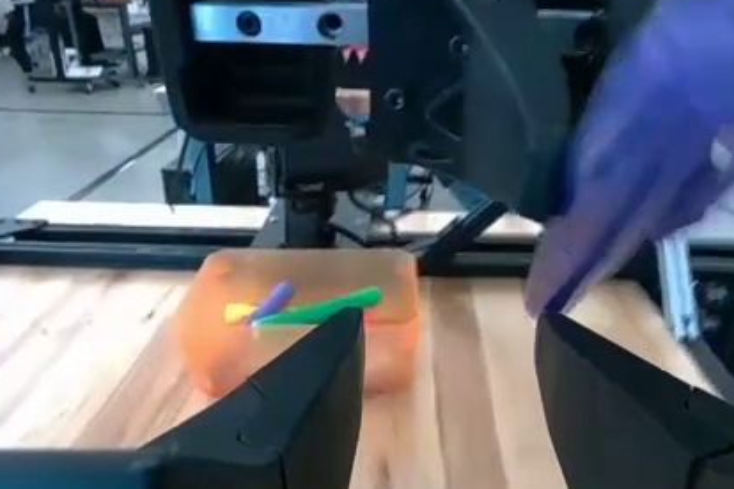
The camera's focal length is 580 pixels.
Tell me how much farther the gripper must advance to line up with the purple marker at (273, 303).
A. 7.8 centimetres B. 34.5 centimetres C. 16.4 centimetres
B.
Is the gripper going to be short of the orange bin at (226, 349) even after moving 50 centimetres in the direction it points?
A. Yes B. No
B.
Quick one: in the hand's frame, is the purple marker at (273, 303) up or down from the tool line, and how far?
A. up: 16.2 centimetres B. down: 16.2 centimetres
B.
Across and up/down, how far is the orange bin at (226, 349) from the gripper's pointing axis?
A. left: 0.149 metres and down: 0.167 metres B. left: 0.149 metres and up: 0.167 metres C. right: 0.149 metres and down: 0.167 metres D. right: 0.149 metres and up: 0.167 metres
A.
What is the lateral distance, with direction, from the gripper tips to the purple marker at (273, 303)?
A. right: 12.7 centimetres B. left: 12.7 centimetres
B.
